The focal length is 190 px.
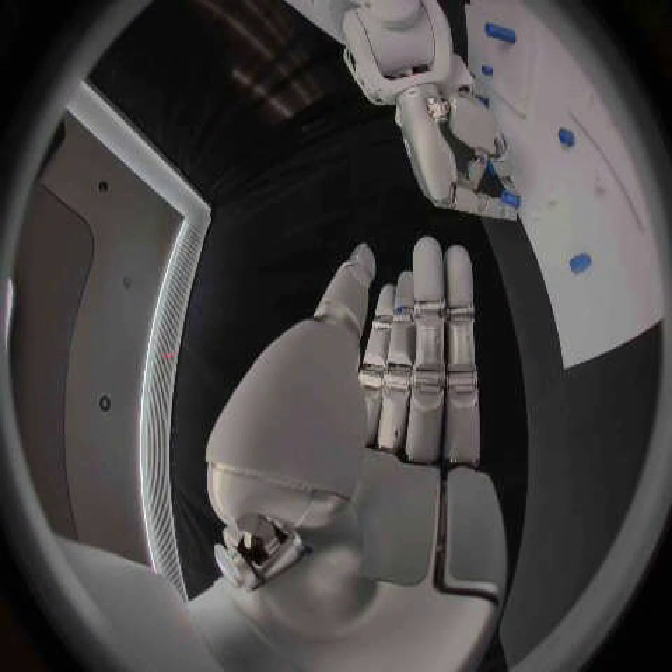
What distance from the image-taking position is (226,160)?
1283mm

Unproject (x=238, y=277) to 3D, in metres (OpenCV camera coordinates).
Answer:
(-0.601, -0.282, 1.048)

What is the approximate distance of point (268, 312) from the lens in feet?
2.88

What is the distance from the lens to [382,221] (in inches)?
29.96

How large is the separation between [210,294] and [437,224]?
4.435 ft

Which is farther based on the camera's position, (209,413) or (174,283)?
(174,283)

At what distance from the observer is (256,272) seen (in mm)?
991

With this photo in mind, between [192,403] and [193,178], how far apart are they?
5.741ft

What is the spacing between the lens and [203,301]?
3.790 ft

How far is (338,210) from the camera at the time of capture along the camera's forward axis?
877mm

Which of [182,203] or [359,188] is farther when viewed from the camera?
[182,203]

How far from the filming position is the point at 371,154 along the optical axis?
2.972 feet

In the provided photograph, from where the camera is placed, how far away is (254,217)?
1174mm

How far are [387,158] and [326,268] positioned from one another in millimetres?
611

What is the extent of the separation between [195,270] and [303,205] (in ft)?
3.66

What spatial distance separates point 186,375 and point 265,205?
1059 mm

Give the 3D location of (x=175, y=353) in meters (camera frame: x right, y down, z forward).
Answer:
(-1.198, 0.098, 1.116)

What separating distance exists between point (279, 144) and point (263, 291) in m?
1.10

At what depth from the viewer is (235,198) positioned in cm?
142.0

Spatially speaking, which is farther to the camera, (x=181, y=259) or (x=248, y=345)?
(x=181, y=259)

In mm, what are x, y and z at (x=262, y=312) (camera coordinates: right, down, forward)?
(-371, -93, 891)
